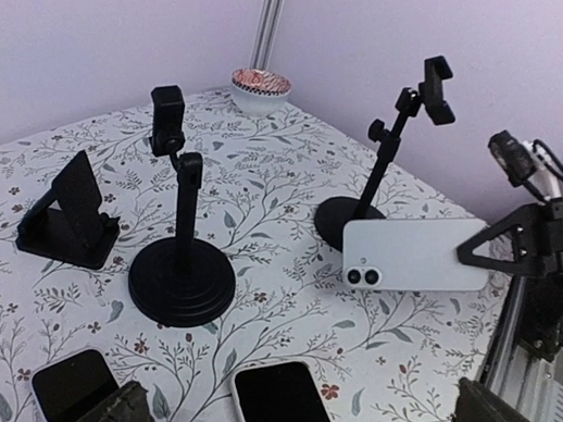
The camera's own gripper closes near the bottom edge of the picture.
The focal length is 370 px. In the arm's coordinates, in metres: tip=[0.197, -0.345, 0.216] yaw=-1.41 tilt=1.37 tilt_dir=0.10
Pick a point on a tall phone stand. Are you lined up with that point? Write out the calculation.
Tall phone stand: pixel (182, 282)
Going straight down, the gripper lands: below the image
Offset right in the image ≈ -0.069 m
Offset up in the image ≈ 0.195 m
Image right, in the arm's axes = (cos(yaw), sin(yaw)) = (cos(-1.41), sin(-1.41)) = (0.160, -0.987)
Image up, in the arm's axes = (-sin(yaw), cos(yaw)) = (0.987, 0.160)
Move = offset right * image right + offset up * image up = -0.069 * (0.160, -0.987) + 0.195 * (0.987, 0.160) = (0.181, 0.099) m
New position = tip + move = (0.197, -0.345) + (0.181, 0.099) = (0.378, -0.246) m
Distance to move = sqrt(0.181^2 + 0.099^2) = 0.206 m
Lined up (within 0.02 m)? 0.206 >= 0.02, so no
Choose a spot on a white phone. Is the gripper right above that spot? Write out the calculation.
White phone: pixel (389, 255)
Going straight down, the gripper lands: below the image
Offset right in the image ≈ 0.124 m
Offset up in the image ≈ 0.218 m
Image right, in the arm's axes = (cos(yaw), sin(yaw)) = (cos(-1.41), sin(-1.41)) = (0.160, -0.987)
Image up, in the arm's axes = (-sin(yaw), cos(yaw)) = (0.987, 0.160)
Move = offset right * image right + offset up * image up = 0.124 * (0.160, -0.987) + 0.218 * (0.987, 0.160) = (0.235, -0.088) m
New position = tip + move = (0.197, -0.345) + (0.235, -0.088) = (0.432, -0.433) m
Distance to move = sqrt(0.235^2 + (-0.088)^2) = 0.251 m
Lined up (within 0.02 m)? 0.251 >= 0.02, so no
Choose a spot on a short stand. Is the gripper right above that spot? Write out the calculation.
Short stand: pixel (49, 233)
Going straight down, the gripper lands: below the image
Offset right in the image ≈ -0.240 m
Offset up in the image ≈ 0.226 m
Image right, in the arm's axes = (cos(yaw), sin(yaw)) = (cos(-1.41), sin(-1.41)) = (0.160, -0.987)
Image up, in the arm's axes = (-sin(yaw), cos(yaw)) = (0.987, 0.160)
Move = offset right * image right + offset up * image up = -0.240 * (0.160, -0.987) + 0.226 * (0.987, 0.160) = (0.185, 0.273) m
New position = tip + move = (0.197, -0.345) + (0.185, 0.273) = (0.382, -0.072) m
Distance to move = sqrt(0.185^2 + 0.273^2) = 0.330 m
Lined up (within 0.02 m)? 0.330 >= 0.02, so no
